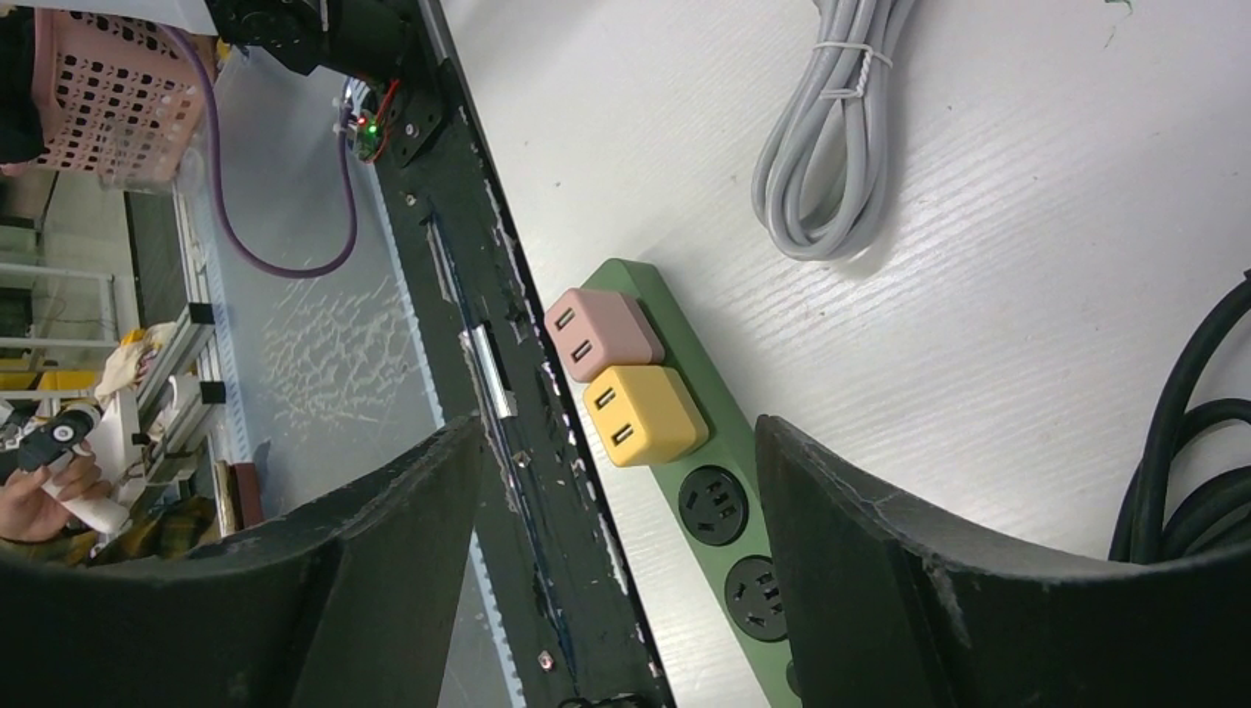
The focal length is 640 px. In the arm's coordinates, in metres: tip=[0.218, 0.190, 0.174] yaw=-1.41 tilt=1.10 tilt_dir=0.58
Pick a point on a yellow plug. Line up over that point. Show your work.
Yellow plug: at (640, 404)
Where the gripper would land: (856, 411)
Offset right in the image ≈ -0.065 m
Offset up in the image ≈ 0.003 m
Image right, in the arm's axes = (cos(yaw), sin(yaw)) = (cos(-1.41), sin(-1.41)) = (0.160, -0.987)
Image up, in the arm's axes = (-sin(yaw), cos(yaw)) = (0.987, 0.160)
Move = offset right × image right + offset up × image up = -0.065 × (0.160, -0.987) + 0.003 × (0.987, 0.160) = (-0.007, 0.065) m
Goal = tip + move = (0.218, 0.190) + (-0.007, 0.065) = (0.211, 0.255) m
Distance to move = √((-0.007)² + 0.065²) = 0.065 m
Lined up to begin with (within 0.02 m)? 0.065 ≥ 0.02, so no
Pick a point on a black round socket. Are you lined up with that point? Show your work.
Black round socket: at (710, 494)
Where the gripper would land: (856, 411)
Offset right in the image ≈ -0.057 m
Offset up in the image ≈ -0.037 m
Image right, in the arm's axes = (cos(yaw), sin(yaw)) = (cos(-1.41), sin(-1.41)) = (0.160, -0.987)
Image up, in the arm's axes = (-sin(yaw), cos(yaw)) = (0.987, 0.160)
Move = offset right × image right + offset up × image up = -0.057 × (0.160, -0.987) + (-0.037) × (0.987, 0.160) = (-0.046, 0.050) m
Goal = tip + move = (0.218, 0.190) + (-0.046, 0.050) = (0.172, 0.240) m
Distance to move = √((-0.046)² + 0.050²) = 0.068 m
Lined up (within 0.02 m)? 0.068 ≥ 0.02, so no
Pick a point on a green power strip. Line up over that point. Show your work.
Green power strip: at (623, 276)
Where the gripper would land: (856, 411)
Offset right in the image ≈ -0.108 m
Offset up in the image ≈ 0.069 m
Image right, in the arm's axes = (cos(yaw), sin(yaw)) = (cos(-1.41), sin(-1.41)) = (0.160, -0.987)
Image up, in the arm's axes = (-sin(yaw), cos(yaw)) = (0.987, 0.160)
Move = offset right × image right + offset up × image up = -0.108 × (0.160, -0.987) + 0.069 × (0.987, 0.160) = (0.051, 0.118) m
Goal = tip + move = (0.218, 0.190) + (0.051, 0.118) = (0.269, 0.308) m
Distance to move = √(0.051² + 0.118²) = 0.129 m
Lined up to begin with (within 0.02 m)? 0.129 ≥ 0.02, so no
